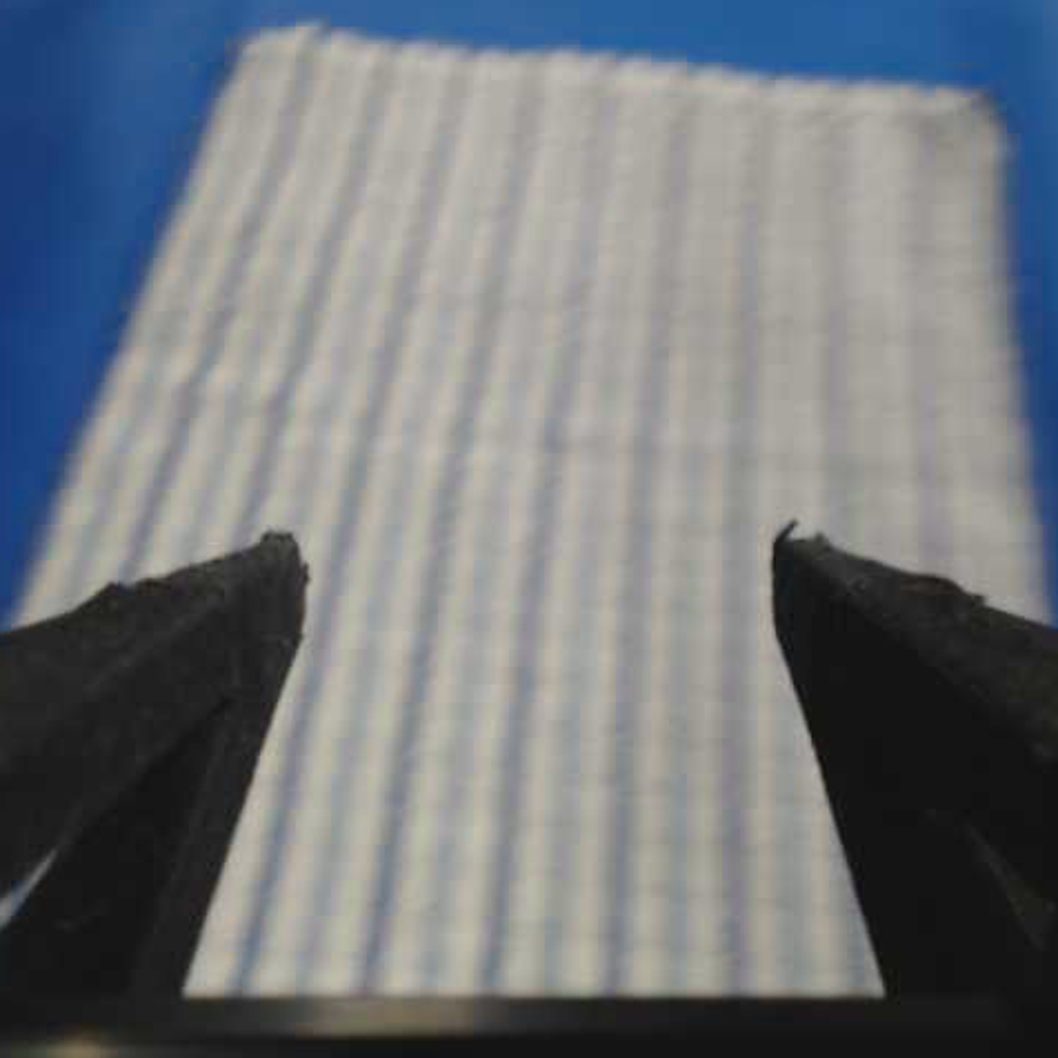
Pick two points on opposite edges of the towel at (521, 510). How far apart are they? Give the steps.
True size ≈ 25.8 cm
Edges: (54, 510), (1032, 510)
Apparent size = 1032 − 54 = 978 px
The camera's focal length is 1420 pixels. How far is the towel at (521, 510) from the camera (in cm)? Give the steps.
Depth = focal length × true size / apparent size = 1420 × 25.8 / 978 = 37.5 cm
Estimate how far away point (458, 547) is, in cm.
36.8
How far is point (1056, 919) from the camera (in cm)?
9.1
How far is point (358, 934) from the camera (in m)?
0.305
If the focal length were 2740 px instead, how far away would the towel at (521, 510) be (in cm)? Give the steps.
Depth = focal length × true size / apparent size = 2740 × 25.8 / 978 = 72.3 cm
